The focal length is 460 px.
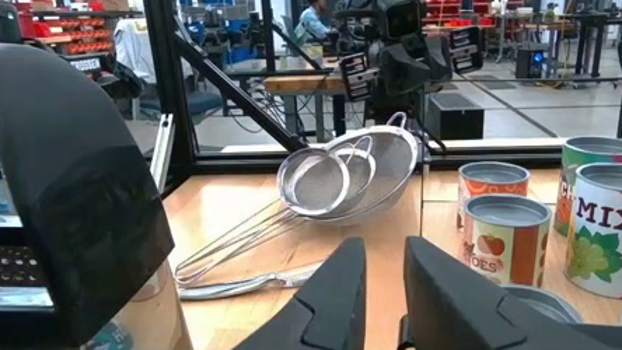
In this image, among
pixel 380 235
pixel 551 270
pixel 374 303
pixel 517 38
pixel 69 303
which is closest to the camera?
pixel 69 303

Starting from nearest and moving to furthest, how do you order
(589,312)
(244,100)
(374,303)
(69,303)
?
(69,303)
(589,312)
(374,303)
(244,100)

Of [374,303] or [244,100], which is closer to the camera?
[374,303]

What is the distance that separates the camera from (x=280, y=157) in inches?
32.61

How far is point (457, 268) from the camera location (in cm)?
8.4

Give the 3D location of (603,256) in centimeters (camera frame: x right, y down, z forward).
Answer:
(21.0, 5.9, 30.9)

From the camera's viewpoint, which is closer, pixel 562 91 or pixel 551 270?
pixel 551 270

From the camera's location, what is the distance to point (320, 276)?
82 mm

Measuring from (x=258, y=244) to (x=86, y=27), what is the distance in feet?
14.51

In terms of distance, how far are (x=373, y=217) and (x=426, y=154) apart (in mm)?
232

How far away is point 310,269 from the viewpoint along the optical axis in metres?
0.47

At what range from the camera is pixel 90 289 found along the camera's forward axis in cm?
12.8

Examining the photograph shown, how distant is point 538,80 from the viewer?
4.86 metres

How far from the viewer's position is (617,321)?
0.29 metres

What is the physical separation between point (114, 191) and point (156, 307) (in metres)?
0.06

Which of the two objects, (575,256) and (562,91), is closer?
(575,256)

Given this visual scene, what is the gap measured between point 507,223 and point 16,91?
294 mm

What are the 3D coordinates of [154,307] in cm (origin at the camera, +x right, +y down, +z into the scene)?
(-5.9, 5.0, 17.6)

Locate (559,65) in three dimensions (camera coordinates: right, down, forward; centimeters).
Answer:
(275.4, -121.9, 484.7)

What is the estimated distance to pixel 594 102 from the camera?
459.4 cm

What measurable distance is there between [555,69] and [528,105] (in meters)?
0.63

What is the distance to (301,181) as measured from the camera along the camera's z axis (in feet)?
1.86

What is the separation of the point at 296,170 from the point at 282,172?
0.02 m
